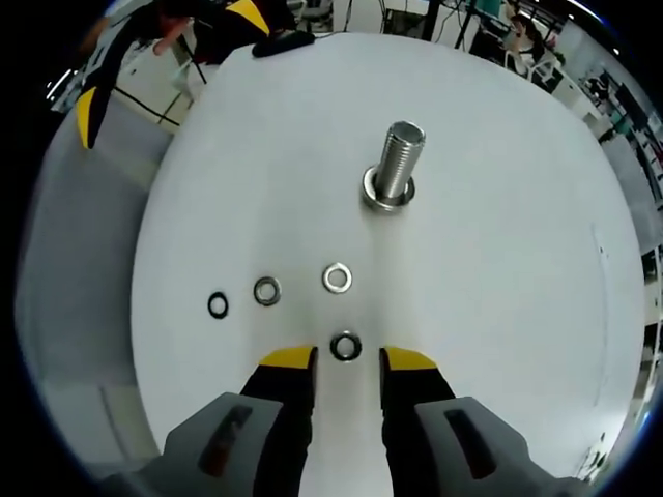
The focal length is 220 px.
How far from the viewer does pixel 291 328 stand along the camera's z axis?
5.11 inches

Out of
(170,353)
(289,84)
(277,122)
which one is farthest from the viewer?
(289,84)

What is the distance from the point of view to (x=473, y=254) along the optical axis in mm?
143

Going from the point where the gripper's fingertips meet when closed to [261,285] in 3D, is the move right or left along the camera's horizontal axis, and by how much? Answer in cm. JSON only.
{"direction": "left", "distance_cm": 5.5}

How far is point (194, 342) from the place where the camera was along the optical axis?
0.410ft

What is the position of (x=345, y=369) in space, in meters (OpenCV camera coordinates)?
(0.004, 0.071, 0.123)

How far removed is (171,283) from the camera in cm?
13.6

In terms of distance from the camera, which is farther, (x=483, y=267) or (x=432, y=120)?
(x=432, y=120)

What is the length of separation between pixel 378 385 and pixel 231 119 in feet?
0.90

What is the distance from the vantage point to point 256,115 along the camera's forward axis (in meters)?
0.18

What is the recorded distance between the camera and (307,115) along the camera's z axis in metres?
0.18

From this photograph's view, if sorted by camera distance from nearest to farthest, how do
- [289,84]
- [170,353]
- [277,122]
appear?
[170,353] < [277,122] < [289,84]

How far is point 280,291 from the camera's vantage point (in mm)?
136

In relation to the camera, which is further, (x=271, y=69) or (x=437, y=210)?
(x=271, y=69)

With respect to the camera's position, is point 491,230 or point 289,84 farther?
point 289,84

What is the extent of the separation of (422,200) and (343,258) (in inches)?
2.94

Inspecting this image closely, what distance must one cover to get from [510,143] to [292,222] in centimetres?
26.7

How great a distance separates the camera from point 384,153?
4.15 inches

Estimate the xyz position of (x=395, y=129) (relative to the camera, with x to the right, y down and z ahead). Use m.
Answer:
(0.027, -0.060, 0.092)

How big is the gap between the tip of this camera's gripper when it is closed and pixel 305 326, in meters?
0.03

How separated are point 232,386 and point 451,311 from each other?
158 millimetres

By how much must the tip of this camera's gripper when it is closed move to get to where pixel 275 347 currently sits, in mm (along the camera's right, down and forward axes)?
(-44, -3, 1)

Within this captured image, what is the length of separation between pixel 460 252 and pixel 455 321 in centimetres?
5.0

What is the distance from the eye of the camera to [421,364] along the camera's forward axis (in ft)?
0.27

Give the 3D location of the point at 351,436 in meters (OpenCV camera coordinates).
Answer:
(0.008, 0.121, 0.108)

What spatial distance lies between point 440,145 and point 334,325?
18.0 cm

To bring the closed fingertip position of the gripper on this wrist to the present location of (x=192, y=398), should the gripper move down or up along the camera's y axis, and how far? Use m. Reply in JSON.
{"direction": "down", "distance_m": 0.048}
